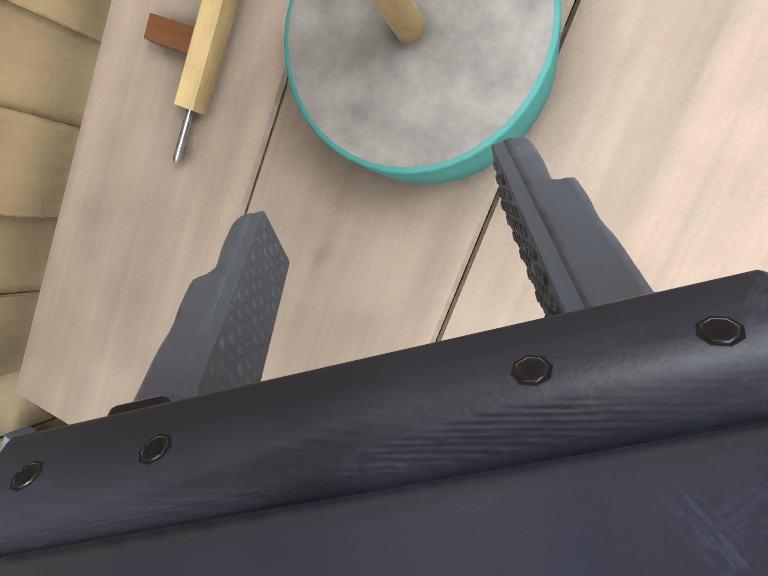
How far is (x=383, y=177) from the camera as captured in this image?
38.4 centimetres

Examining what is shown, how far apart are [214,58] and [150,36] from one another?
56mm

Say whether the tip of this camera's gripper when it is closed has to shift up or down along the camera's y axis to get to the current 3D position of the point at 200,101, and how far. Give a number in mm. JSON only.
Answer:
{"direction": "up", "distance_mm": 123}

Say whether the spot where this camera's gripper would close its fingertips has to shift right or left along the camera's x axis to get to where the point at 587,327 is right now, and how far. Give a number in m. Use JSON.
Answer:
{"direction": "right", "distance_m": 0.025}

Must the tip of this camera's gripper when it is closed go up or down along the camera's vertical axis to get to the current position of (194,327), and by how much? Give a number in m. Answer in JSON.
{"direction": "down", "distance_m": 0.033}

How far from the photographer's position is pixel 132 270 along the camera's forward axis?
45.8cm

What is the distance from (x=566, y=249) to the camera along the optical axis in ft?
0.315

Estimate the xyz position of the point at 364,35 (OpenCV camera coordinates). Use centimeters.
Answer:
(-1.2, -15.4, 31.8)

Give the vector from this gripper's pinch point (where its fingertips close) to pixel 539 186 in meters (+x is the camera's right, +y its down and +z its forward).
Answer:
(0.035, 0.001, -0.038)

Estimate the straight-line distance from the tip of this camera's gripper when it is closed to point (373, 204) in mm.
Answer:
237

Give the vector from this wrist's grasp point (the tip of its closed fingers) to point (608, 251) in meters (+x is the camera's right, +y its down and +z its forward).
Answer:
(0.040, 0.017, -0.062)

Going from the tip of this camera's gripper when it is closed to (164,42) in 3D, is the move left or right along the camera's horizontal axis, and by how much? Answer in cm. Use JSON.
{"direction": "left", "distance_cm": 17.2}

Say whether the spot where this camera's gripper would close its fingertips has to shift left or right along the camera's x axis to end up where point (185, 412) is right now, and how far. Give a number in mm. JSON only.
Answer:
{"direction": "left", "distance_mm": 28}

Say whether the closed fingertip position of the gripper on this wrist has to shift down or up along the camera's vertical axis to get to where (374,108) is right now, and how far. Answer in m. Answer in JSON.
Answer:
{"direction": "up", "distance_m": 0.086}

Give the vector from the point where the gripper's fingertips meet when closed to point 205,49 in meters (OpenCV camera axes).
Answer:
(-0.136, -0.159, 0.244)

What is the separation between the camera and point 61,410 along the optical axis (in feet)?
1.626

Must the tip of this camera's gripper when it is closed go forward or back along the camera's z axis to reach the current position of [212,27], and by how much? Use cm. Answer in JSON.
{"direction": "forward", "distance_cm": 24.1}

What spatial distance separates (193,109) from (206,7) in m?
0.076

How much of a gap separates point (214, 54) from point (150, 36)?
2.21 inches

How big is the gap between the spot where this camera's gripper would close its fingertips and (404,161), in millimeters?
172
